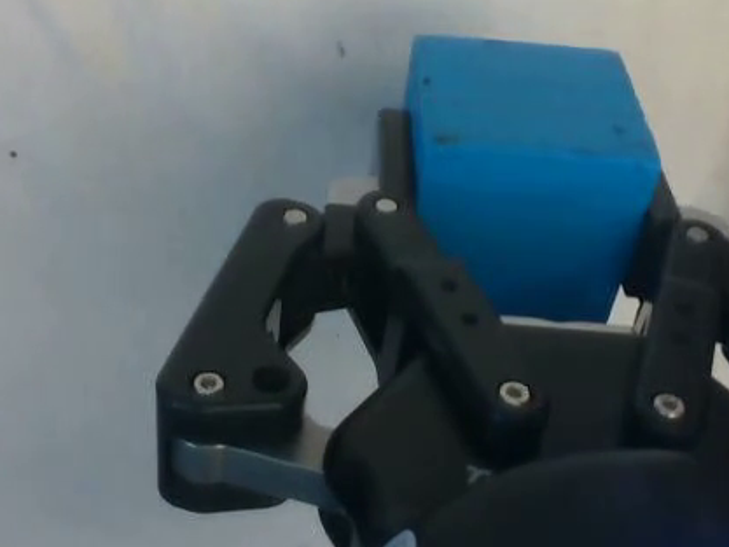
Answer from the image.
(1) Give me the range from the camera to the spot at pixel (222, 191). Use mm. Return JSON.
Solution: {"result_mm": 361}
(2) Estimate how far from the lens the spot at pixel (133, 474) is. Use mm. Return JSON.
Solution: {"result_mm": 446}
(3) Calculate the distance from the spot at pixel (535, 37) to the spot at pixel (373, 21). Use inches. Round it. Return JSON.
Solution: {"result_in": 2}
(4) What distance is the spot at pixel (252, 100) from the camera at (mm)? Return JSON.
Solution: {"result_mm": 340}
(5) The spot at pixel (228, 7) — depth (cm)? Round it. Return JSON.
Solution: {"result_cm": 32}
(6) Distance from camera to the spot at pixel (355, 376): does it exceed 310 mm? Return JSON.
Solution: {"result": true}
